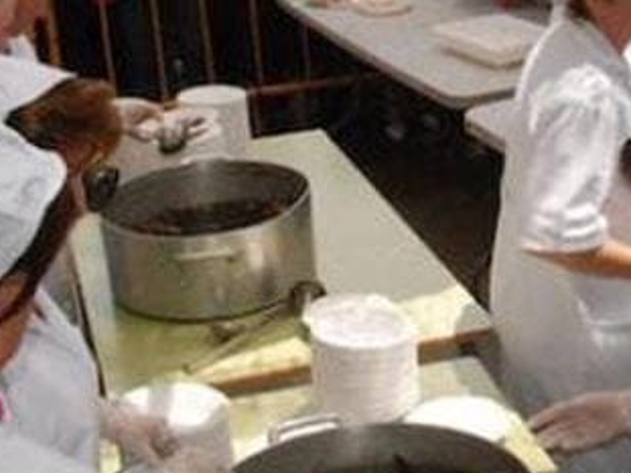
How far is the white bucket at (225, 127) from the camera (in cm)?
398.4
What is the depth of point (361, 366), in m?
2.58
